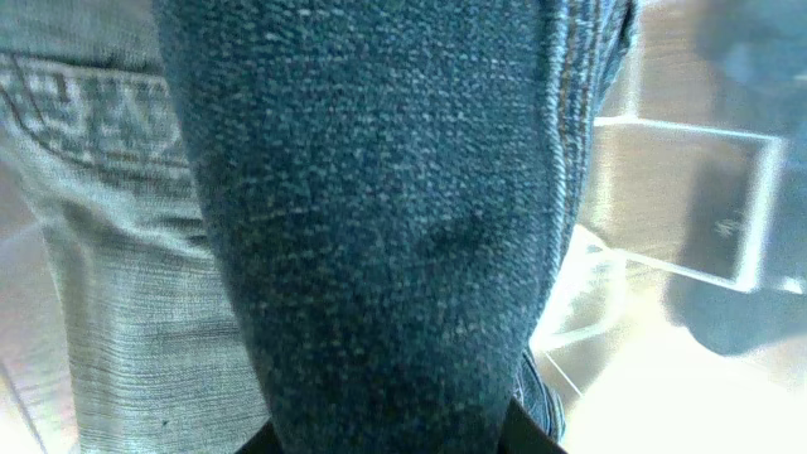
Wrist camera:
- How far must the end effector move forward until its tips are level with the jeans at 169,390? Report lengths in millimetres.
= 90
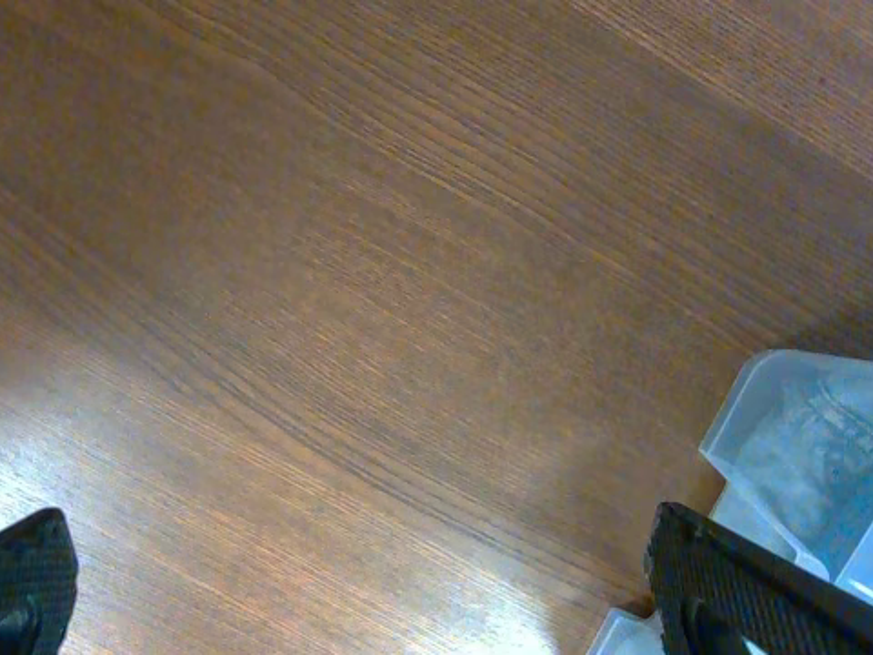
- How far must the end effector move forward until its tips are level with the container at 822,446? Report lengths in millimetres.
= 131
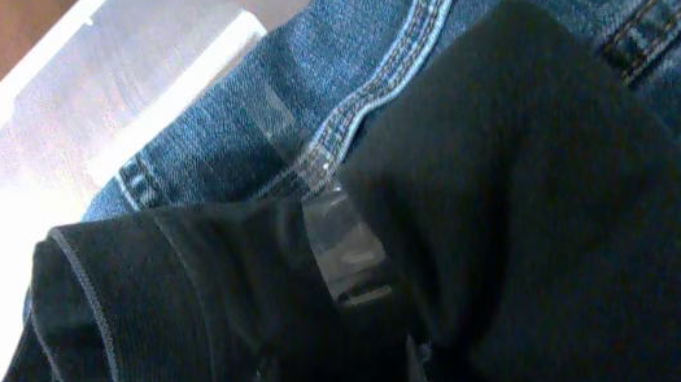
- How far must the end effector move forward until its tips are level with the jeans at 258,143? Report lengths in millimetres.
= 51
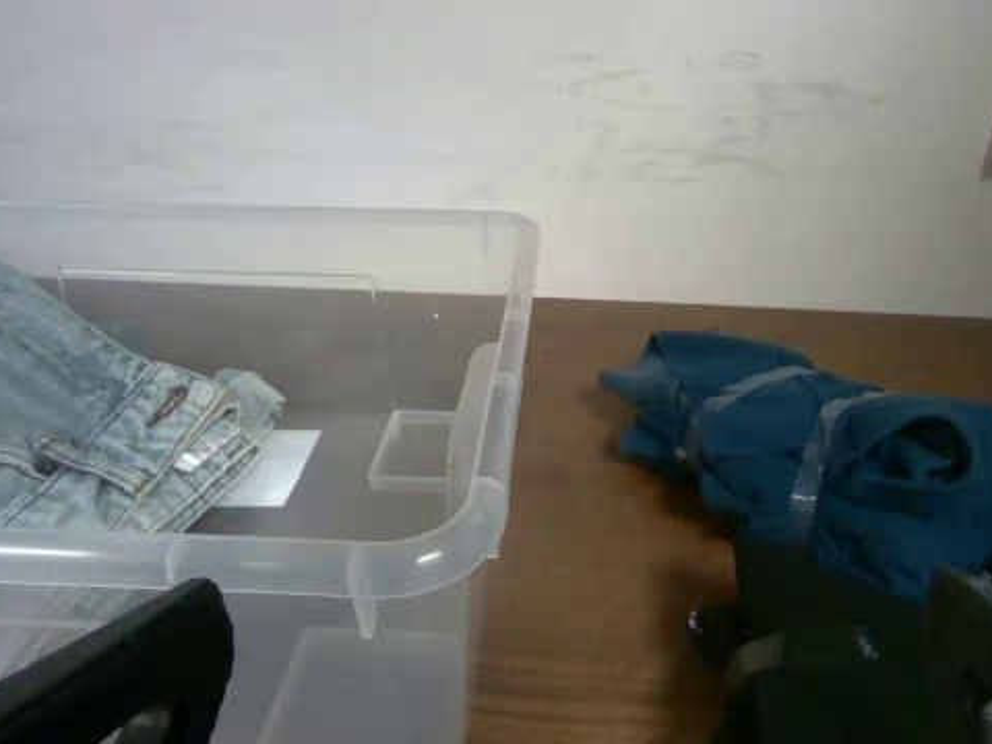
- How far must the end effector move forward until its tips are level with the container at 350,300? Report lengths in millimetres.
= 312
